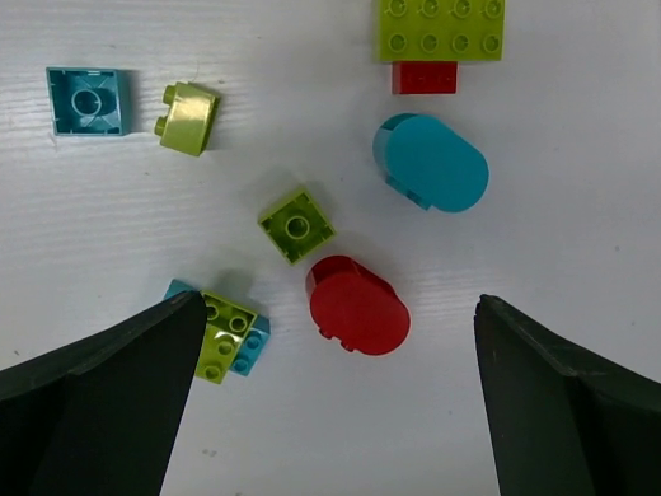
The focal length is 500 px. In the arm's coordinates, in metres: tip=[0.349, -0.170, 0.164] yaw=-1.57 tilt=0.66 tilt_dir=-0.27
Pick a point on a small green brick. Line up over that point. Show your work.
Small green brick: at (296, 224)
Where the gripper would land: (294, 220)
Offset right in the picture ~ 0.001 m
Offset up in the picture ~ -0.003 m
Picture right, in the arm's axes = (cos(yaw), sin(yaw)) = (cos(-1.57), sin(-1.57)) = (0.001, -1.000)
Picture up, in the arm's axes = (-sin(yaw), cos(yaw)) = (1.000, 0.001)
Move = offset right * picture right + offset up * picture up = 0.001 * (0.001, -1.000) + (-0.003) * (1.000, 0.001) = (-0.003, -0.001) m
Target = tip + move = (0.349, -0.170) + (-0.003, -0.001) = (0.346, -0.171) m
Distance to move = sqrt((-0.003)**2 + (-0.001)**2) = 0.003 m
Lined up already (within 0.02 m)? 0.003 < 0.02, so yes
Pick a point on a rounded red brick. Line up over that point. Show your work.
Rounded red brick: at (359, 308)
Where the gripper would land: (294, 220)
Offset right in the picture ~ 0.035 m
Offset up in the picture ~ -0.050 m
Picture right, in the arm's axes = (cos(yaw), sin(yaw)) = (cos(-1.57), sin(-1.57)) = (0.001, -1.000)
Picture up, in the arm's axes = (-sin(yaw), cos(yaw)) = (1.000, 0.001)
Move = offset right * picture right + offset up * picture up = 0.035 * (0.001, -1.000) + (-0.050) * (1.000, 0.001) = (-0.050, -0.035) m
Target = tip + move = (0.349, -0.170) + (-0.050, -0.035) = (0.299, -0.205) m
Distance to move = sqrt((-0.050)**2 + (-0.035)**2) = 0.061 m
Lined up already (within 0.02 m)? 0.061 >= 0.02, so no
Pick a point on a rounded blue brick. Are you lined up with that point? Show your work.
Rounded blue brick: at (435, 165)
Where the gripper would land: (294, 220)
Offset right in the picture ~ 0.074 m
Offset up in the picture ~ 0.030 m
Picture right, in the arm's axes = (cos(yaw), sin(yaw)) = (cos(-1.57), sin(-1.57)) = (0.001, -1.000)
Picture up, in the arm's axes = (-sin(yaw), cos(yaw)) = (1.000, 0.001)
Move = offset right * picture right + offset up * picture up = 0.074 * (0.001, -1.000) + 0.030 * (1.000, 0.001) = (0.030, -0.074) m
Target = tip + move = (0.349, -0.170) + (0.030, -0.074) = (0.379, -0.244) m
Distance to move = sqrt(0.030**2 + (-0.074)**2) = 0.080 m
Lined up (within 0.02 m)? 0.080 >= 0.02, so no
